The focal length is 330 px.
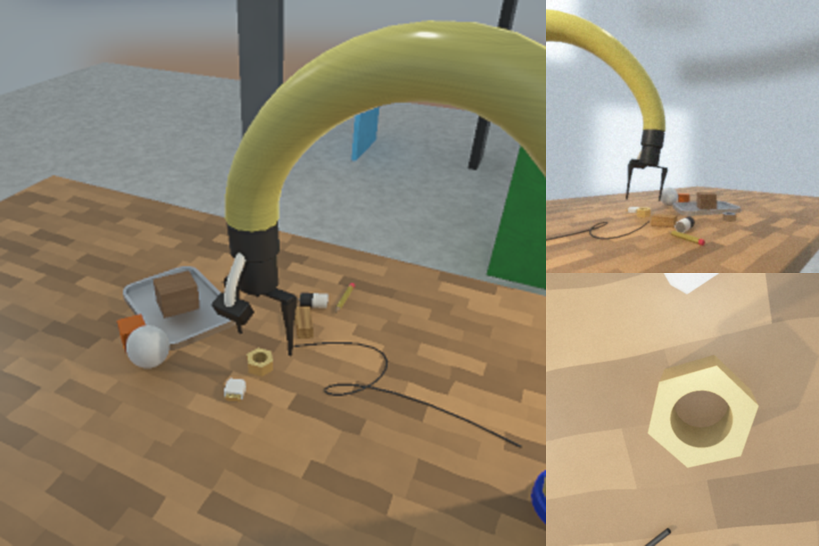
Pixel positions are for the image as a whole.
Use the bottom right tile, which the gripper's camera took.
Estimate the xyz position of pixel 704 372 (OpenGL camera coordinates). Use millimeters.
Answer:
(8, 14, -121)

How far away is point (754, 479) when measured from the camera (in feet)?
0.526

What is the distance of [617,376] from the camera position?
5.70 inches

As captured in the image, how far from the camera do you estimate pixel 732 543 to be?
17.5 centimetres

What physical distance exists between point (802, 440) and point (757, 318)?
0.059 meters

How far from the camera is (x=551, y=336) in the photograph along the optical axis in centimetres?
13.9

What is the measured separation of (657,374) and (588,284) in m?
0.047

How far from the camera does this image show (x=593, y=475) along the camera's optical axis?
0.539ft

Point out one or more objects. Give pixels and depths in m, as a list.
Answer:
- nut (711, 437): 0.140 m

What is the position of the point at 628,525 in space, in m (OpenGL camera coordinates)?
(-0.029, -0.063, -0.175)

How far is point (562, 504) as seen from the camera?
172 millimetres

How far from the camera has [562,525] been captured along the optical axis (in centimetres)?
17.7

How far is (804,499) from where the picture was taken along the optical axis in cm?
16.3

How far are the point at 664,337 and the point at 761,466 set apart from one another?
2.96 inches
